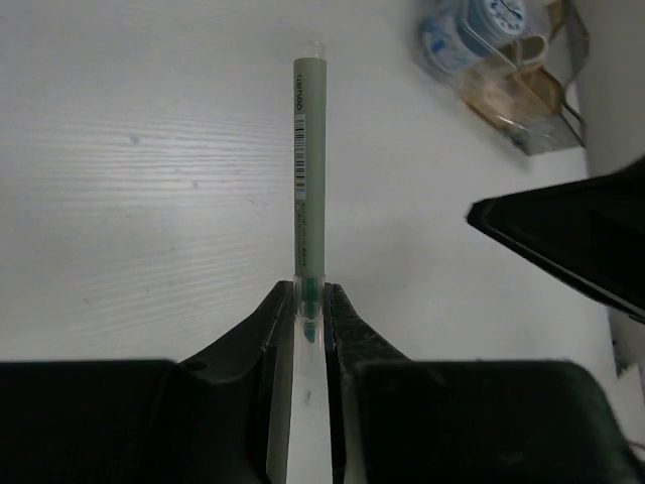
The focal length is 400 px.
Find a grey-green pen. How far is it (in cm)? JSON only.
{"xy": [309, 70], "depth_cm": 13.2}
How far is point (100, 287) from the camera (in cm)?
20.9
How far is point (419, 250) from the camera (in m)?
0.361
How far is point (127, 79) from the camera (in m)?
0.225
